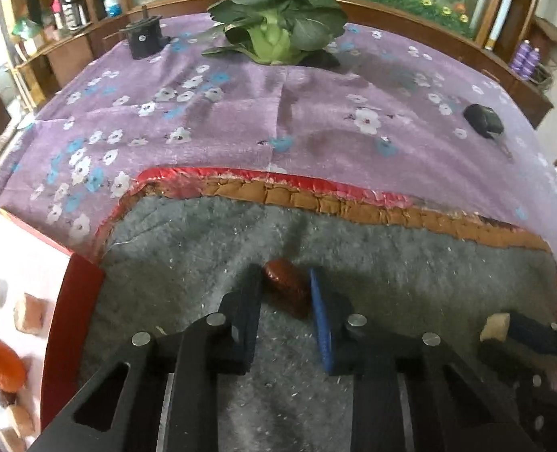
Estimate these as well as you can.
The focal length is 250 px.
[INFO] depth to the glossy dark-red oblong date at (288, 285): 12 cm
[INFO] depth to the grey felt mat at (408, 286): 13 cm
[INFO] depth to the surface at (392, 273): 13 cm
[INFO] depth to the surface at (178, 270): 13 cm
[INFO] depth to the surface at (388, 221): 15 cm
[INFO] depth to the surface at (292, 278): 12 cm
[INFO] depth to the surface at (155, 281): 12 cm
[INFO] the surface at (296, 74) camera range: 22 cm
